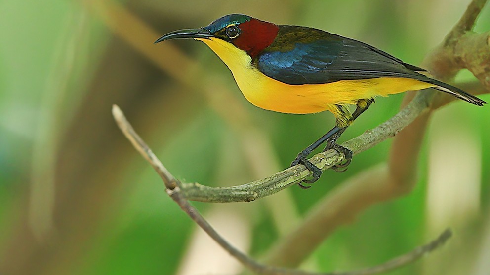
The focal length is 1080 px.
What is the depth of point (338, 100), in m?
0.332
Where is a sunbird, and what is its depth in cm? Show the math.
Location: (308, 73)
Edges: (159, 37), (482, 104)
Span in the image = sqrt((482 - 159)^2 + (104 - 37)^2) = 330 px
Actual span: about 10.1 cm
Depth = focal length * actual span / span in the image = 1080 * 10.1 / 330 = 33.1 cm
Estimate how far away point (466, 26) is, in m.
0.305
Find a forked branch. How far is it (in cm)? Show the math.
Location: (240, 255)
Edges: (114, 117), (401, 266)
Span in the image = sqrt((401 - 114)^2 + (266 - 117)^2) = 323 px
Actual span: about 10.5 cm
Depth = focal length * actual span / span in the image = 1080 * 10.5 / 323 = 35.1 cm
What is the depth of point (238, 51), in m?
0.343
